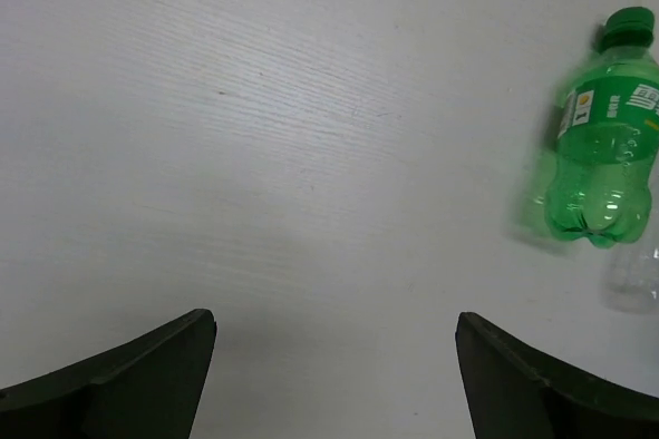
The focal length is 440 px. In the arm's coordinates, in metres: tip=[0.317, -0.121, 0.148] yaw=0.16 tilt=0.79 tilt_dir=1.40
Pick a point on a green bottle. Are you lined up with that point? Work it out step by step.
Green bottle: pixel (598, 200)
Spot straight below the gripper: (273, 268)
Error right in the image ≈ 0.194 m
Error up in the image ≈ 0.044 m
Image right, in the arm's axes = (cos(yaw), sin(yaw)) = (cos(0.16), sin(0.16)) = (0.987, 0.159)
Image up, in the arm's axes = (-sin(yaw), cos(yaw)) = (-0.159, 0.987)
Move = error right * image right + error up * image up = 0.194 * (0.987, 0.159) + 0.044 * (-0.159, 0.987) = (0.184, 0.074) m
Goal = tip + move = (0.317, -0.121) + (0.184, 0.074) = (0.501, -0.047) m
Length of the move = sqrt(0.184^2 + 0.074^2) = 0.198 m
Lined up (within 0.02 m)? 0.198 >= 0.02, so no
